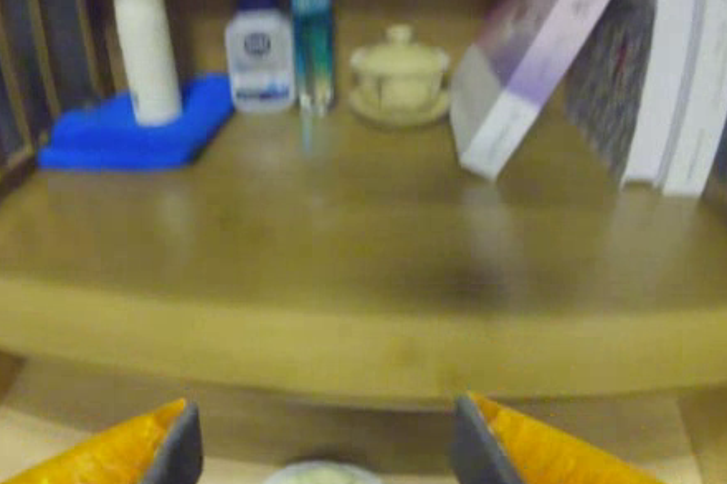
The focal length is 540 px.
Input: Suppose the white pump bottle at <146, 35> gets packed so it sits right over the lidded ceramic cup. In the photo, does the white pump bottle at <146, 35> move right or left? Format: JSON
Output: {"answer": "right"}
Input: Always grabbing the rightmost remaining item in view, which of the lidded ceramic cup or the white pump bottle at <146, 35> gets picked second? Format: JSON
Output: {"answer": "the white pump bottle"}
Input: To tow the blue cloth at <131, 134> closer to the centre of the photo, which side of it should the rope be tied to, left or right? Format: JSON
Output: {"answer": "right"}
